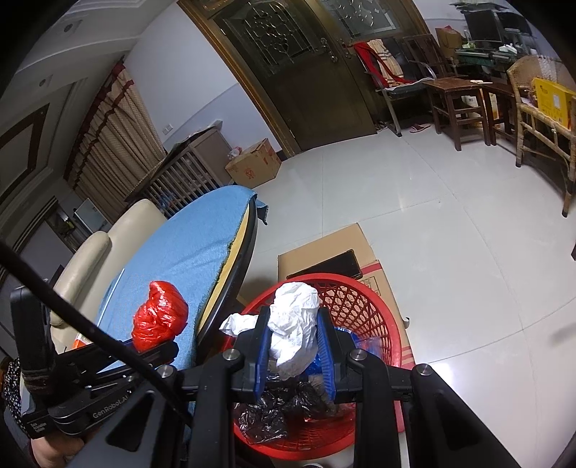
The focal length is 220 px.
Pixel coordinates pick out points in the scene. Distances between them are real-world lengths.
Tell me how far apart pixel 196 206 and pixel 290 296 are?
76.4 cm

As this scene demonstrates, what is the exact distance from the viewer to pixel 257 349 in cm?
8.3

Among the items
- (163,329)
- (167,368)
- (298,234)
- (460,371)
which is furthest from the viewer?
(298,234)

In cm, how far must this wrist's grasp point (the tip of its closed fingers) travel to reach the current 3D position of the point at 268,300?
21.4

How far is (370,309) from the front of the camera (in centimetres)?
26.0

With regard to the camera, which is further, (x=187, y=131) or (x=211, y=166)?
(x=187, y=131)

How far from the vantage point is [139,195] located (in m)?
2.25

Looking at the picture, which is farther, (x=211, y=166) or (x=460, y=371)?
(x=211, y=166)

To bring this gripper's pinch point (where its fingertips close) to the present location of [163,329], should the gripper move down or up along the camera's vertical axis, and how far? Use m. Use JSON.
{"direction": "down", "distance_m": 0.034}

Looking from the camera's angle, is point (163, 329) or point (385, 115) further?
point (385, 115)

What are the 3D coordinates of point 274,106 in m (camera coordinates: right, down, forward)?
(-0.192, -1.675, 2.123)

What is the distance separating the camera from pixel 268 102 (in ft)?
6.82

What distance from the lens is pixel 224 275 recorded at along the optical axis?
1.123 feet

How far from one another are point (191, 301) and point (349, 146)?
2.16m

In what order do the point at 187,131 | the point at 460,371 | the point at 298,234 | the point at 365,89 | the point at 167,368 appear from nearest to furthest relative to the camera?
the point at 167,368
the point at 460,371
the point at 298,234
the point at 365,89
the point at 187,131

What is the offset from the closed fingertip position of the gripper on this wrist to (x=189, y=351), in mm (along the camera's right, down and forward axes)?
(-141, 98, 131)

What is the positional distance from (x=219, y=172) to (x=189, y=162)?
0.35 metres

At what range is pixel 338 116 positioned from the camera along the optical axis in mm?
1980

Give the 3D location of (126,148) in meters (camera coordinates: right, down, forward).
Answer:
(-2.517, -1.608, 2.405)

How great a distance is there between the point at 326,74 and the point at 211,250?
2188mm

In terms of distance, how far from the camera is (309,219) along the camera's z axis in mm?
1464

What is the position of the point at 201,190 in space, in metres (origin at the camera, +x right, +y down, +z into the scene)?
(-0.983, -0.693, 2.235)

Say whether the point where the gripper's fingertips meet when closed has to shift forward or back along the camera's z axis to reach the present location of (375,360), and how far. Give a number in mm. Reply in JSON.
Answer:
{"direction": "back", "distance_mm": 58}

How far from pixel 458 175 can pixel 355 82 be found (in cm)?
139.8

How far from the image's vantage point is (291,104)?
6.714ft

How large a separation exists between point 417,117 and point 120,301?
9.127 feet

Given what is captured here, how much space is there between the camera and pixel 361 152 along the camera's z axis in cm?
179.2
